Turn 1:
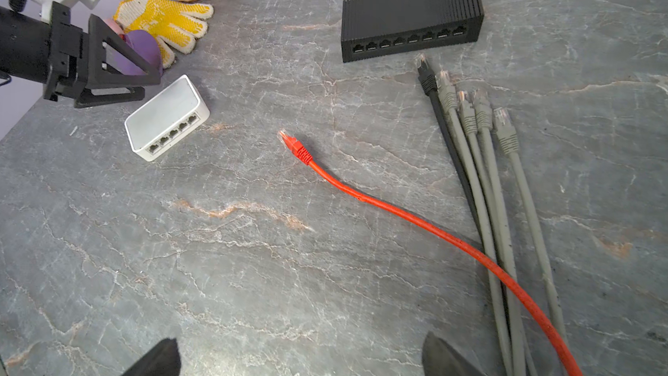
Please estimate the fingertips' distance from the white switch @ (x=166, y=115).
The white switch @ (x=166, y=115) is 334 millimeters away.
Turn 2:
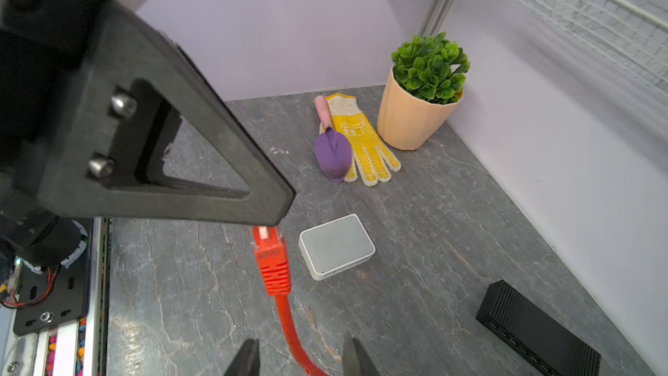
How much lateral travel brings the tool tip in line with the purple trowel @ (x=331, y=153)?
Just about 64 millimeters to the right.
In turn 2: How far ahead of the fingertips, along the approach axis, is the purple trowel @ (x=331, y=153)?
Something like 424 millimeters.
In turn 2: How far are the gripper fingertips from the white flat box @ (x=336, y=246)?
Distance is 314 millimeters.
